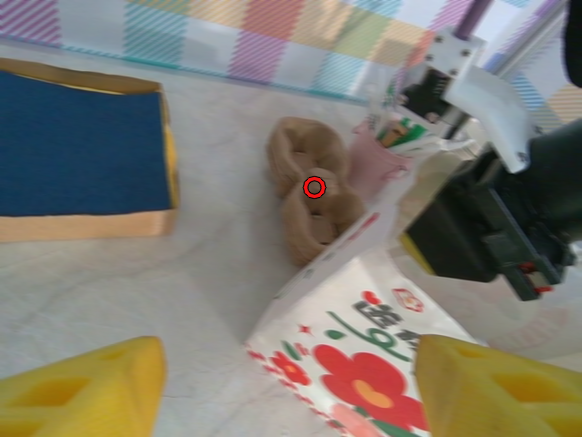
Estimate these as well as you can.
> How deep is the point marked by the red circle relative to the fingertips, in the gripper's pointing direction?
approximately 35.9 cm
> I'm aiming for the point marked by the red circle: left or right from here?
right
